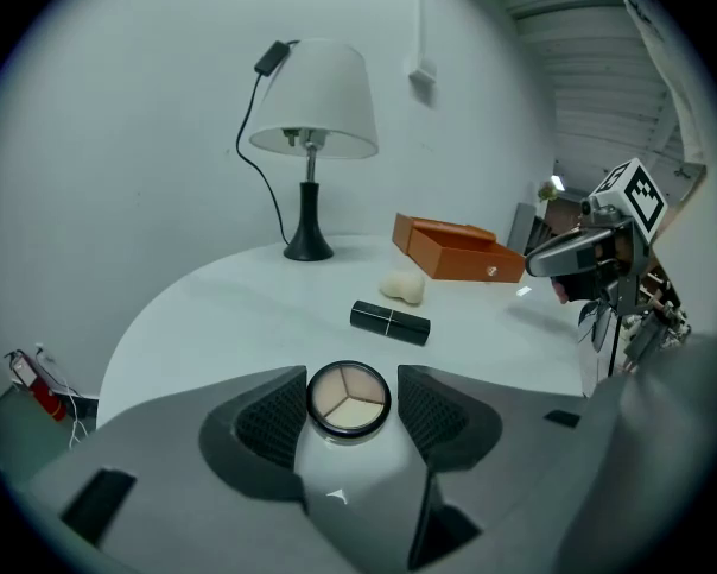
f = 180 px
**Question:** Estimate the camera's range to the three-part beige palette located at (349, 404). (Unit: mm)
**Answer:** Its depth is about 90 mm.

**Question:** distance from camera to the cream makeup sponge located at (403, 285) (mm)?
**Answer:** I'd estimate 210 mm.

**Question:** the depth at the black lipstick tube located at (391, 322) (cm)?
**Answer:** 15.9 cm.

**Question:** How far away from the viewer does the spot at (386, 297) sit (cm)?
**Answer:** I'd estimate 22.9 cm.

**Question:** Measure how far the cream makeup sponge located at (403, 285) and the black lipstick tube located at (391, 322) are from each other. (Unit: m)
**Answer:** About 0.066 m.

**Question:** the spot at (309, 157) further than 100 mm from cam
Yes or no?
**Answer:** yes

